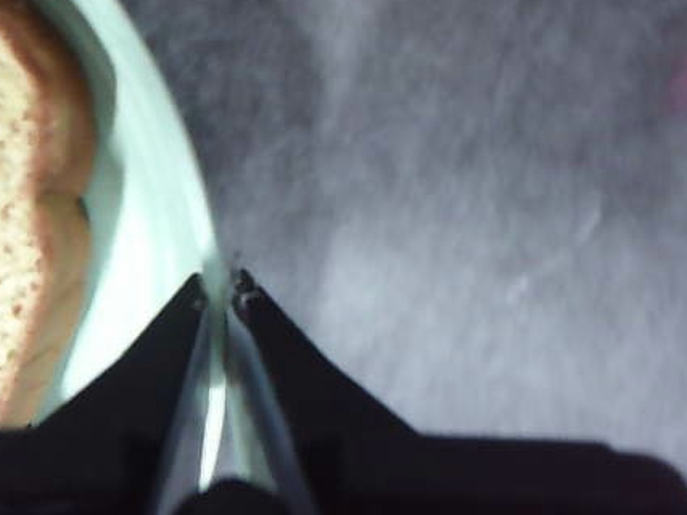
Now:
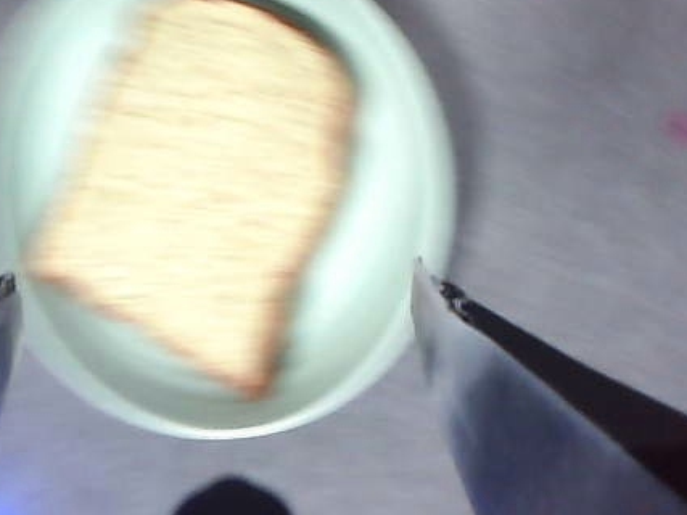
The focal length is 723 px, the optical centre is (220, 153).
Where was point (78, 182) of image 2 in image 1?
out of view
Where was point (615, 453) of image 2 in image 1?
on the gripper
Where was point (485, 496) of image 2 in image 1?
on the gripper
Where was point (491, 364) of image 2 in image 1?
on the gripper
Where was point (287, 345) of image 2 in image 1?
hidden
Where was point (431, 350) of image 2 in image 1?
on the gripper
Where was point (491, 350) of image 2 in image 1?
on the gripper
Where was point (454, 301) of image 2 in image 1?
on the gripper
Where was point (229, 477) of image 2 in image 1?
out of view
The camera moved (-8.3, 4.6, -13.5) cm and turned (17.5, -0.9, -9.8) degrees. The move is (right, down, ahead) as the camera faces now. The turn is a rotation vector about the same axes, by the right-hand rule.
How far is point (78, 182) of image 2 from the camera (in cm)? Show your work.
In image 1: out of view, so can't triangulate
Depth by eye: about 31.3 cm
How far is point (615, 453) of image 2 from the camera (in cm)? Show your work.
In image 1: it moves with the camera, so can't triangulate
Depth by eye: about 5.9 cm
